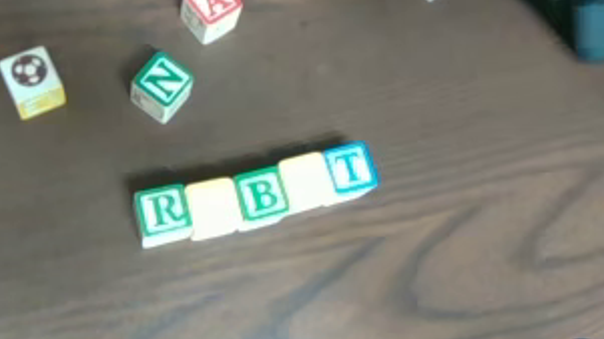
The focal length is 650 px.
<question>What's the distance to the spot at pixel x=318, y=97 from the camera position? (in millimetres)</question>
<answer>around 465 millimetres</answer>
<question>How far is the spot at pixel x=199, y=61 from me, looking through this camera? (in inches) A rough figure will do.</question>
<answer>around 18 inches</answer>
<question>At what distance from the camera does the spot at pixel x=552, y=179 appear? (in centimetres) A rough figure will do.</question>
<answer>around 50 centimetres</answer>
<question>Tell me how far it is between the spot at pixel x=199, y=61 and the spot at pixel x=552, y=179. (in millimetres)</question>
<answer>around 270 millimetres</answer>
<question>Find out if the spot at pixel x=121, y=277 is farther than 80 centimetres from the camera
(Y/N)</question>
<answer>N</answer>
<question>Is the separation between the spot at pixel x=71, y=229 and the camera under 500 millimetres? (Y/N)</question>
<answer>Y</answer>
